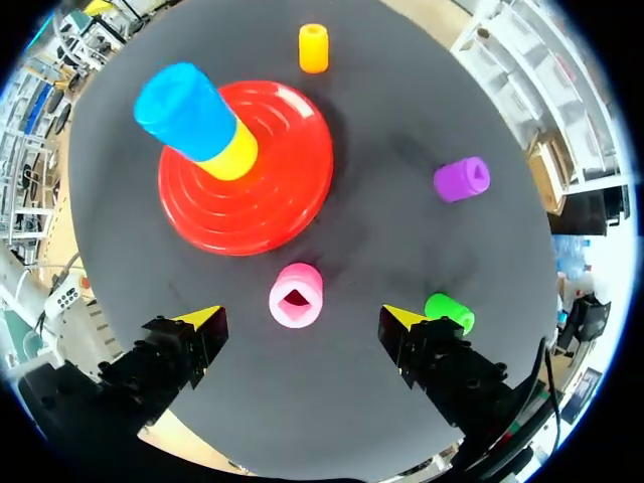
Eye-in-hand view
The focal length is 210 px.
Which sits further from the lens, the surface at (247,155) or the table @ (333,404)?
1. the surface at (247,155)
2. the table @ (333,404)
2. the table @ (333,404)
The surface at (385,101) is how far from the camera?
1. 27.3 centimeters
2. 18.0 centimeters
2. 18.0 centimeters
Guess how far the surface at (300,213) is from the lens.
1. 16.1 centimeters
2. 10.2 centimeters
1. 16.1 centimeters
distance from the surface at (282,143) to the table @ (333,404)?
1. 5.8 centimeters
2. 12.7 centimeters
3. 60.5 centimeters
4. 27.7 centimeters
4. 27.7 centimeters
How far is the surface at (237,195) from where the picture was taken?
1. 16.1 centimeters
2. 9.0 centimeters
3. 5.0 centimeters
1. 16.1 centimeters
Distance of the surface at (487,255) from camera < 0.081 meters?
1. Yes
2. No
2. No
